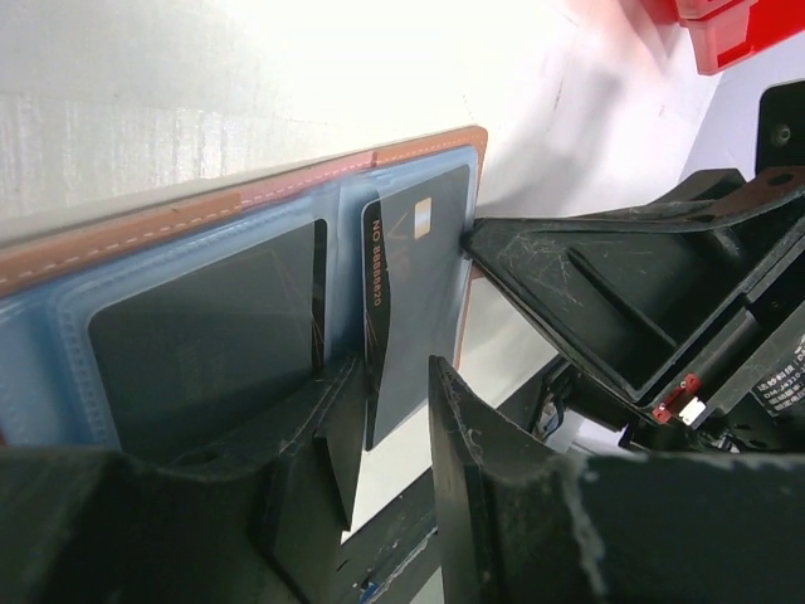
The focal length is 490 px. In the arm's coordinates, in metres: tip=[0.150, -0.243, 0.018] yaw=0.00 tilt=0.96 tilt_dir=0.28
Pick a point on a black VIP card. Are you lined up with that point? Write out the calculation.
Black VIP card: at (415, 279)
Spot straight below the gripper: (379, 353)
Error right in the picture ≈ 0.021 m
Error up in the picture ≈ 0.015 m
Picture right, in the arm's axes = (cos(yaw), sin(yaw)) = (cos(0.00), sin(0.00)) = (1.000, 0.000)
Picture up, in the arm's axes = (-sin(yaw), cos(yaw)) = (0.000, 1.000)
Move = error right × picture right + error up × picture up = 0.021 × (1.000, 0.000) + 0.015 × (0.000, 1.000) = (0.021, 0.015) m
New position = tip + move = (0.150, -0.243) + (0.021, 0.015) = (0.171, -0.228) m
Distance to move = √(0.021² + 0.015²) = 0.026 m
Lined up (within 0.02 m)? 0.026 ≥ 0.02, so no
